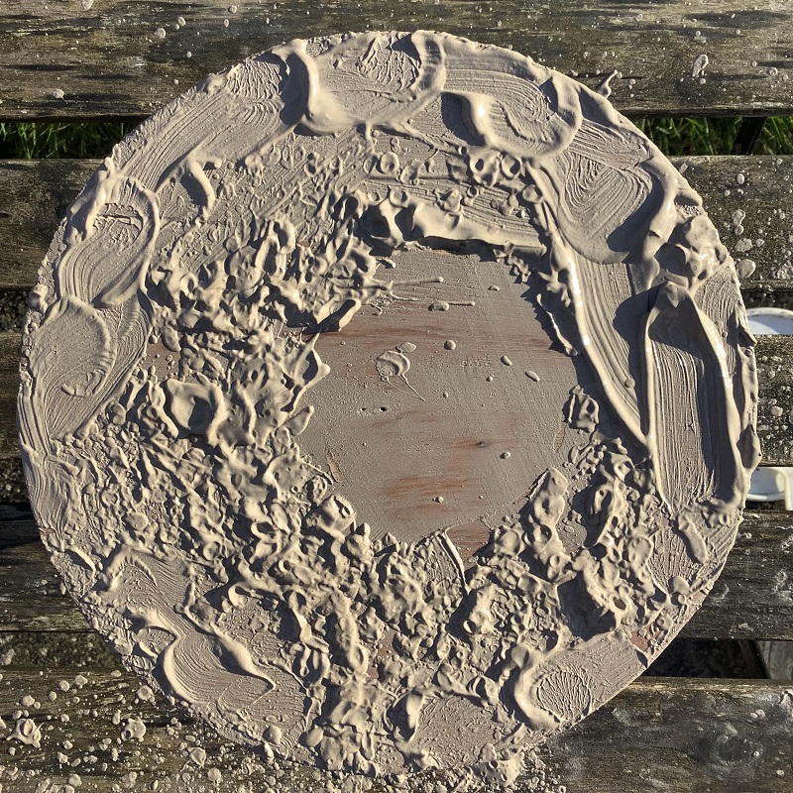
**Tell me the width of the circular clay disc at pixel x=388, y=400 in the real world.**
0.355 meters

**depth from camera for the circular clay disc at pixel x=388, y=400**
0.447 meters

